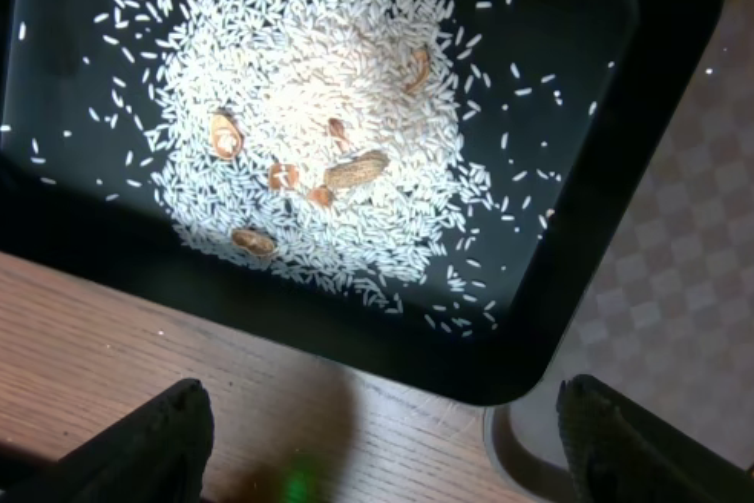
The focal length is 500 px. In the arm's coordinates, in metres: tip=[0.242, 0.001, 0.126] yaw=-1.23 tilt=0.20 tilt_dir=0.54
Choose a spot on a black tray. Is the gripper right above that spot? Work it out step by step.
Black tray: pixel (616, 6)
Where the gripper would land: (390, 228)
Error right in the image ≈ 0.088 m
Error up in the image ≈ 0.093 m
Image right, in the arm's axes = (cos(yaw), sin(yaw)) = (cos(-1.23), sin(-1.23)) = (0.334, -0.942)
Image up, in the arm's axes = (-sin(yaw), cos(yaw)) = (0.942, 0.334)
Move = error right · image right + error up · image up = 0.088 · (0.334, -0.942) + 0.093 · (0.942, 0.334) = (0.117, -0.052) m
Target = tip + move = (0.242, 0.001) + (0.117, -0.052) = (0.359, -0.051) m
Distance to move = √(0.117² + (-0.052)²) = 0.128 m
Lined up (within 0.02 m)? 0.128 ≥ 0.02, so no
